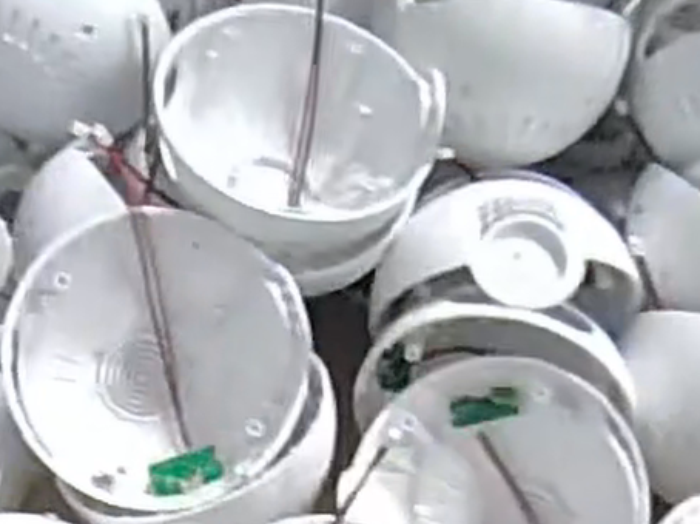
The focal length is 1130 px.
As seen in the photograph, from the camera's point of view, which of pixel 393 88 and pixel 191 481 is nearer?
pixel 191 481

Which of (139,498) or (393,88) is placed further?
(393,88)

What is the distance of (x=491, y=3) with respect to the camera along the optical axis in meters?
0.49

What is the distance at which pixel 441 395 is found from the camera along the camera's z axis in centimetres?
49.2

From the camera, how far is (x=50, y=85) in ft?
1.69

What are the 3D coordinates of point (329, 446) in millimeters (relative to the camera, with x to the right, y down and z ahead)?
(-8, 74, 450)

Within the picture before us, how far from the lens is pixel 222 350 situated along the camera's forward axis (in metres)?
0.47

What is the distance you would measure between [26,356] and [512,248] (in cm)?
20.1

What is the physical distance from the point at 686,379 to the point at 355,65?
195mm

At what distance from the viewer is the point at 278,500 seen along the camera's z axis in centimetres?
42.7

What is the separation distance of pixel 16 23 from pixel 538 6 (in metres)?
0.22

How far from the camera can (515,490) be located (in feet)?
1.62

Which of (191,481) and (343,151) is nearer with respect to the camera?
(191,481)

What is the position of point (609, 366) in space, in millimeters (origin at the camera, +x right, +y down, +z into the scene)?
(104, 42, 464)

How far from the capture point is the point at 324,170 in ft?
1.69

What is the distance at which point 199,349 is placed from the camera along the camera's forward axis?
0.48 meters

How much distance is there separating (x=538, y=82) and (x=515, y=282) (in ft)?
0.30

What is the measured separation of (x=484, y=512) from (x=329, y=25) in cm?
22.5

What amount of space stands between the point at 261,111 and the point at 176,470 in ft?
0.56

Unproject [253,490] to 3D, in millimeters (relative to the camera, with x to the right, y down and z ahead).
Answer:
(-36, 86, 419)

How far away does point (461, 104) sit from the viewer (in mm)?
501
